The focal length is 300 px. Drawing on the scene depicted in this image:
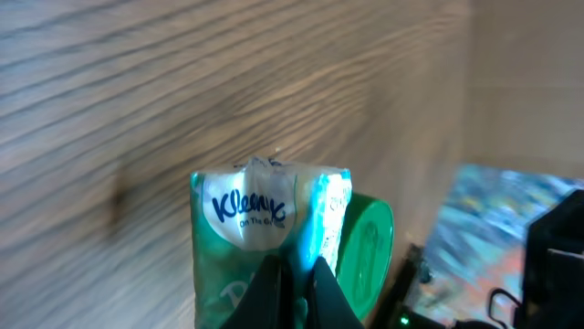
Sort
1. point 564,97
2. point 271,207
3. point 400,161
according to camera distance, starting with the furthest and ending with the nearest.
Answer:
point 564,97 > point 400,161 > point 271,207

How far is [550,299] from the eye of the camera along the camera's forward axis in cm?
26.2

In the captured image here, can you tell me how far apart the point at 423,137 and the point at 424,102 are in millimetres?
58

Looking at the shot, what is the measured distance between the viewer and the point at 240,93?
17.9cm

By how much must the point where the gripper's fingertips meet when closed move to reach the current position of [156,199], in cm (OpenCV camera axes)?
(-6.7, -1.7, 5.2)

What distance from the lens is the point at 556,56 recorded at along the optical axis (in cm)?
61.5

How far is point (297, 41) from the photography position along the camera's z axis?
21.1 cm

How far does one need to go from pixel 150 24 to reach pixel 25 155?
0.240 ft

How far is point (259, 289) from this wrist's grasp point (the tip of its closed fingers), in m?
0.027

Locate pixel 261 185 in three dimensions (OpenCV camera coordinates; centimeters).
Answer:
(-1.0, 0.6, 9.0)

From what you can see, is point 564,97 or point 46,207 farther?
point 564,97

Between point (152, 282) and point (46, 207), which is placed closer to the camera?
point (46, 207)

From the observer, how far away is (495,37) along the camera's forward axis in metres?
0.653

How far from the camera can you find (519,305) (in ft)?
0.924

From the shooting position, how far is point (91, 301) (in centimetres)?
13.0

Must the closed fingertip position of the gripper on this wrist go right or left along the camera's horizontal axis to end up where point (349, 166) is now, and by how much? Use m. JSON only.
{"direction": "right", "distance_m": 0.057}

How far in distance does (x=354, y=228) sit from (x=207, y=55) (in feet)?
0.382

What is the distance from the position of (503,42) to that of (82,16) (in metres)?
0.796

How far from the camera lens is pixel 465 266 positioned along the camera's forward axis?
0.947m

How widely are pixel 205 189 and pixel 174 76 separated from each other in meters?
0.080

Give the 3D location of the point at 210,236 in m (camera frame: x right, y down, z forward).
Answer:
(-0.026, 0.022, 0.094)

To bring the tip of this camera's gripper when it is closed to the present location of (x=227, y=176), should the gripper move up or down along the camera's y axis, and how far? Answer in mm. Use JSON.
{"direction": "up", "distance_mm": 30}

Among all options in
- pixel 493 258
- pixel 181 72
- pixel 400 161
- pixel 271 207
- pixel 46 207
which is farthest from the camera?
pixel 493 258

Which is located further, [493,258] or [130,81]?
[493,258]

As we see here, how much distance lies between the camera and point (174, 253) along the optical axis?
0.159 meters

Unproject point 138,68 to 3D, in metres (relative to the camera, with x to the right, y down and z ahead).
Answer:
(-0.069, -0.043, 0.131)
